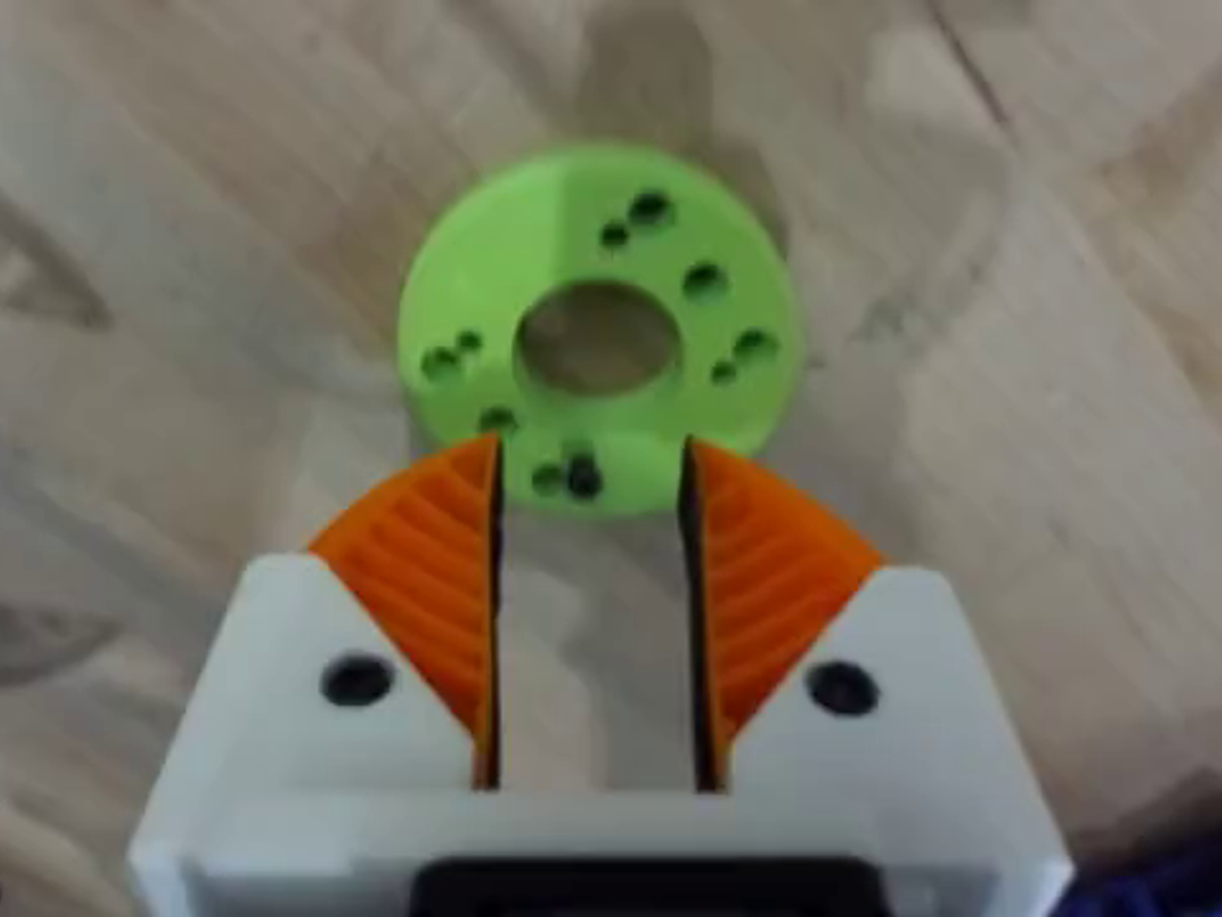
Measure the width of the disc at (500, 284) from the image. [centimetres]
I'd put it at 8.9 centimetres.
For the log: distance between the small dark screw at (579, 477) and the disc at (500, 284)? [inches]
Straight line: 2.0 inches.
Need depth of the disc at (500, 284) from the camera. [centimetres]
Looks like 20.0 centimetres.
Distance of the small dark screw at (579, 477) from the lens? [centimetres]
I'd estimate 22.1 centimetres.
